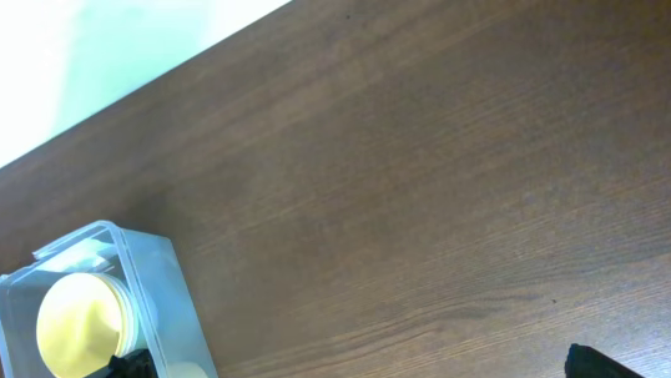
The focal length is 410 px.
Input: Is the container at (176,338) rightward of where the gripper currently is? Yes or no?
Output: no
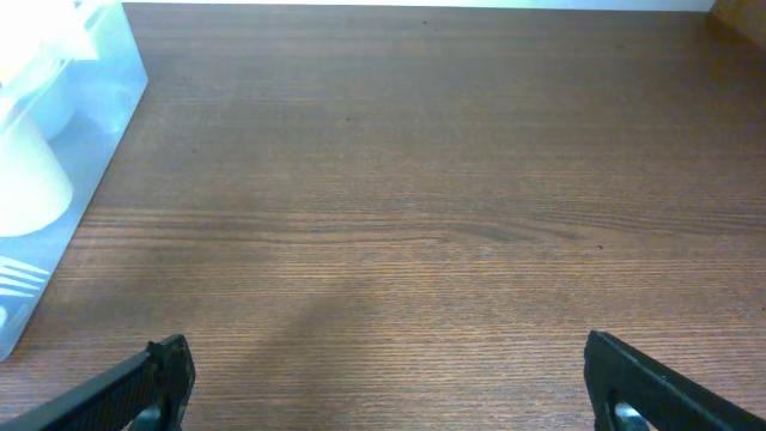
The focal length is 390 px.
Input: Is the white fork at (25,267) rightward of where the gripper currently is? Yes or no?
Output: no
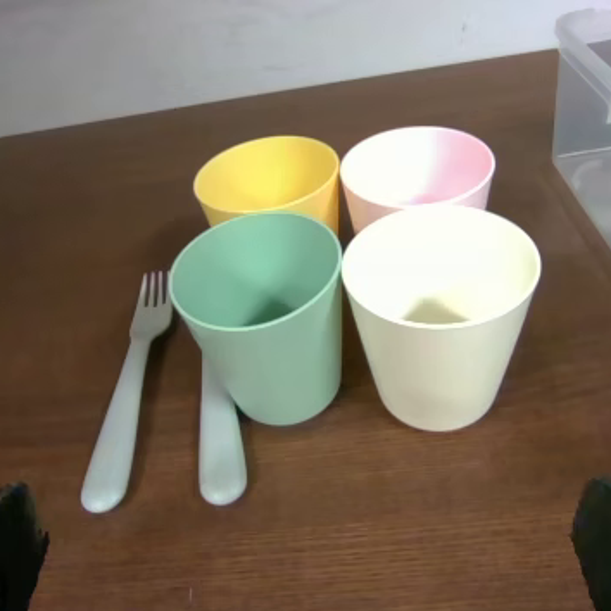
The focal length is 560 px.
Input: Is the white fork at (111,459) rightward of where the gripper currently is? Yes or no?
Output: no
